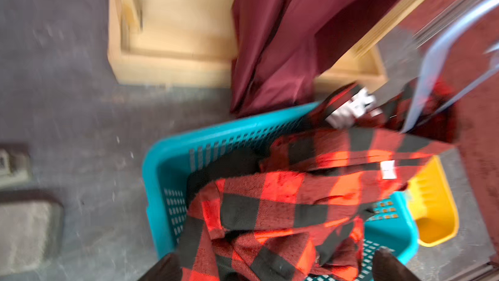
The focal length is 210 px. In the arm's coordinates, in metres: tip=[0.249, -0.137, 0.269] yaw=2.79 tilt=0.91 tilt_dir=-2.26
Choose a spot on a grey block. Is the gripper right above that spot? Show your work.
Grey block: at (37, 229)
Where the gripper would land: (226, 245)
Gap right in the picture ≈ -0.189 m
Gap up in the picture ≈ 0.015 m
Picture right, in the arm's axes = (cos(yaw), sin(yaw)) = (cos(2.79), sin(2.79)) = (-0.939, 0.344)
Picture up, in the arm's axes = (-sin(yaw), cos(yaw)) = (-0.344, -0.939)
Move = gap right × picture right + gap up × picture up = -0.189 × (-0.939, 0.344) + 0.015 × (-0.344, -0.939) = (0.172, -0.079) m
Target = tip + move = (0.249, -0.137) + (0.172, -0.079) = (0.421, -0.216) m
Length of the move = √(0.172² + (-0.079)²) = 0.189 m
Lined up (within 0.02 m)? 0.189 ≥ 0.02, so no
